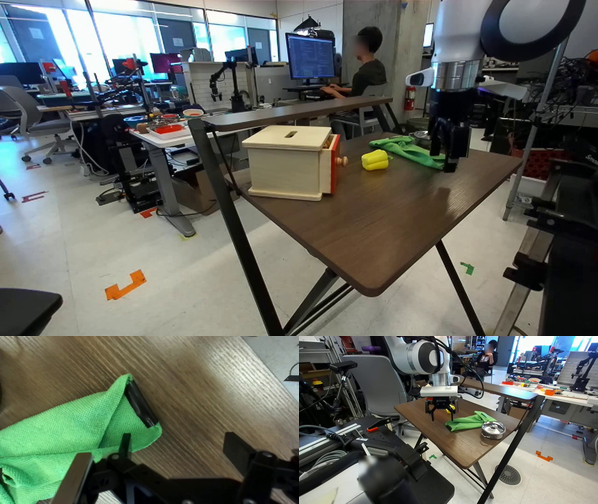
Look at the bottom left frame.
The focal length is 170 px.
What's the real length of the black strip @ <141, 403>, longest dimension? 4.9 cm.
For a two-finger grasp, how wide is the black strip @ <141, 403>? 1.5 cm.
Estimate depth: the black strip @ <141, 403>. 17.1 cm.
